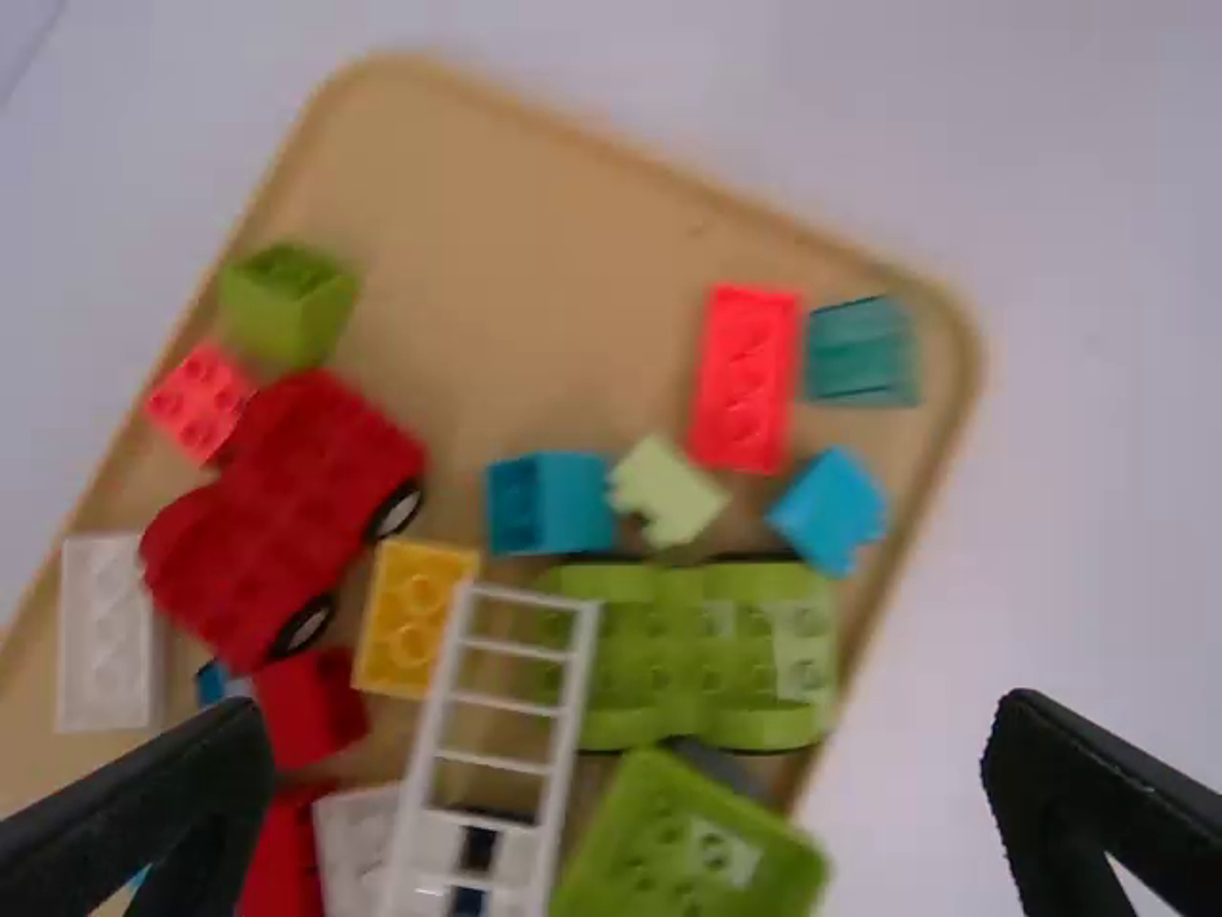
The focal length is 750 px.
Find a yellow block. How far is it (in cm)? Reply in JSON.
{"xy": [394, 650], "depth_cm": 23.5}
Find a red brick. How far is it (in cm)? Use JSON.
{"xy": [747, 379], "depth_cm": 25.2}
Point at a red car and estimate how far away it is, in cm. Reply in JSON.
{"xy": [287, 518], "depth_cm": 24.1}
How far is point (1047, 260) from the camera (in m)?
0.27
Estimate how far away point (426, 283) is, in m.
0.28
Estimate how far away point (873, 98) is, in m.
0.28
